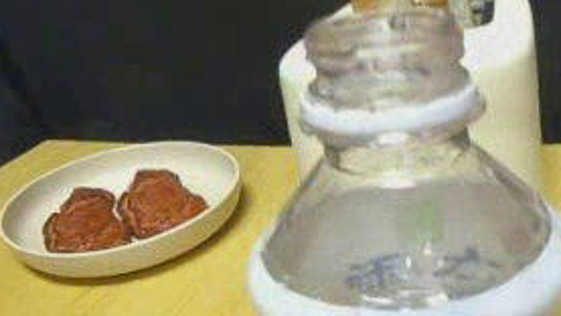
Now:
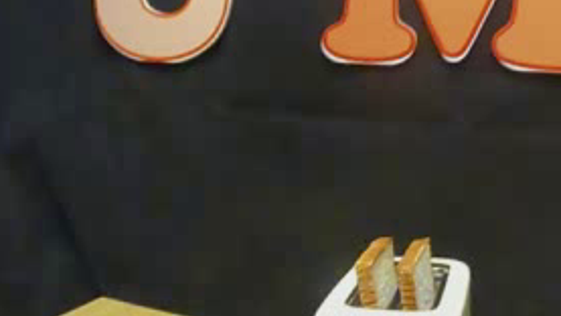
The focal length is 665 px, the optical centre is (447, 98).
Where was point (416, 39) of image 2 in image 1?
out of view
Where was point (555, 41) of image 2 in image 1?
out of view
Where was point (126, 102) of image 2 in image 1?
out of view
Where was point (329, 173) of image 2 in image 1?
out of view
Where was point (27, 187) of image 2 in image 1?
out of view
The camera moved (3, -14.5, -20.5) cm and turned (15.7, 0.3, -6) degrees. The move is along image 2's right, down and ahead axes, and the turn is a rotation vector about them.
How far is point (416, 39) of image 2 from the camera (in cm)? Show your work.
In image 1: out of view, so can't triangulate
Depth ≈ 73.9 cm
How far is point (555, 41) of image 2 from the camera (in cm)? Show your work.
In image 1: out of view, so can't triangulate
Depth ≈ 70.3 cm
